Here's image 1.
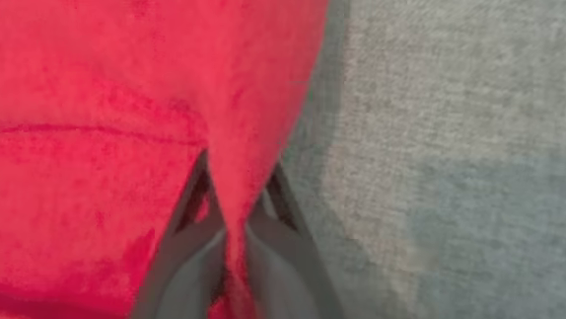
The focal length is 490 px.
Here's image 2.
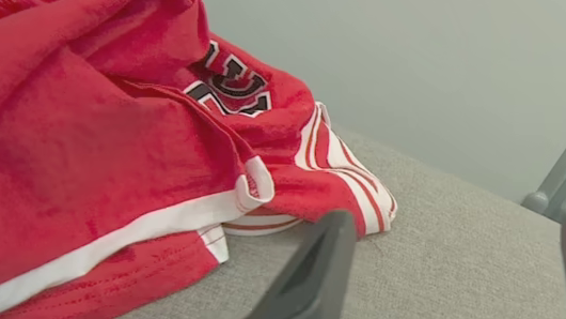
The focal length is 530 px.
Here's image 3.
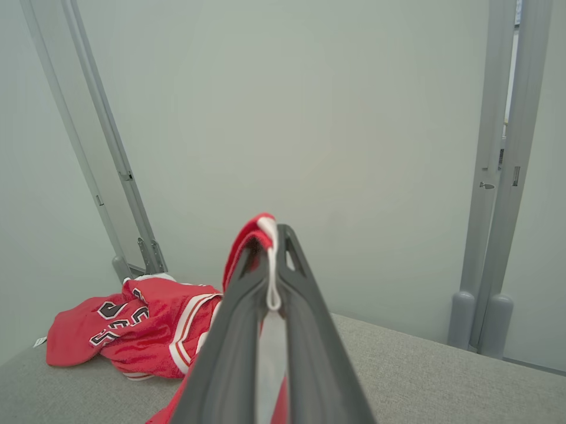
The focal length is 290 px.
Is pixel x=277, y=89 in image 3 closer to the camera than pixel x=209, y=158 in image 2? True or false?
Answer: false
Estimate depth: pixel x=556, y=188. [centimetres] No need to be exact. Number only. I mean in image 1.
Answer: 10
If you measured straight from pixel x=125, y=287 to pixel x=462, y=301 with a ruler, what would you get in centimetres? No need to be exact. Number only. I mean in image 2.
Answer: 18
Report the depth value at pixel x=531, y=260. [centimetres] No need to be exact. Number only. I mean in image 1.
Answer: 10
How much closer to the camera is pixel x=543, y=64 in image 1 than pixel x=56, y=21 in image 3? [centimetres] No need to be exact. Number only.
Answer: 62
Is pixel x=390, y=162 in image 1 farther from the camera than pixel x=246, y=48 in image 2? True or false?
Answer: false
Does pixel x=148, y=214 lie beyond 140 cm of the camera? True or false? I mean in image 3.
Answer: false
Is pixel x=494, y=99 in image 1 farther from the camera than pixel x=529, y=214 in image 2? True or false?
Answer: false
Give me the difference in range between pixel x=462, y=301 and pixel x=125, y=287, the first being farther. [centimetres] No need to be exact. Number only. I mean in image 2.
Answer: 6
